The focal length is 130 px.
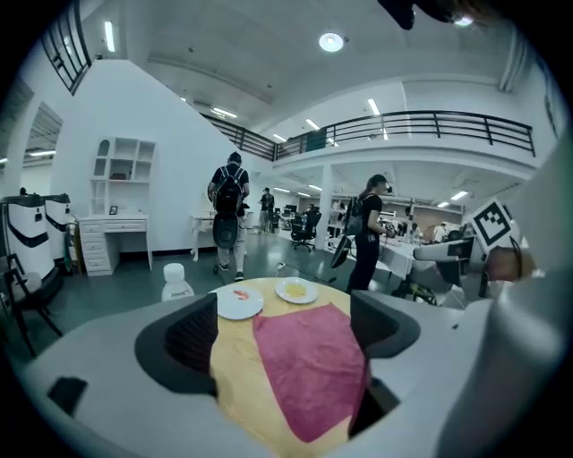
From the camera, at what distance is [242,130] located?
12.948 feet

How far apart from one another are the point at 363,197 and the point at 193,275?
2.37 meters

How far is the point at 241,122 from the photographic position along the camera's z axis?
5970mm

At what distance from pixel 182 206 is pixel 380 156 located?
4.11 metres

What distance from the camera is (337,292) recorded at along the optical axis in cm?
47.1

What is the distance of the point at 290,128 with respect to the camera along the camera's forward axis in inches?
247.22

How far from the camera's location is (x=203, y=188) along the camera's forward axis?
89.60 inches

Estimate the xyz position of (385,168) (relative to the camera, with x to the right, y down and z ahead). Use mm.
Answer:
(2494, -1470, 2742)

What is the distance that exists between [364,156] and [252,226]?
16.183ft

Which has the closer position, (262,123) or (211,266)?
(211,266)

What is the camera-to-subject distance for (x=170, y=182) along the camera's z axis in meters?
1.80

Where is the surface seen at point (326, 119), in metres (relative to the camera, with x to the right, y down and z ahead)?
(1.895, -4.986, 5.073)

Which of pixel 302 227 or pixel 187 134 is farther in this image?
pixel 302 227

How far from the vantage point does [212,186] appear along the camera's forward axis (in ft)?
5.19

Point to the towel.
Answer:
[312, 363]

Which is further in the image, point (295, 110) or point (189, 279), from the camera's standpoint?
point (295, 110)

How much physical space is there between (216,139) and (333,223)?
3593 mm

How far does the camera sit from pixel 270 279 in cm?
51.6
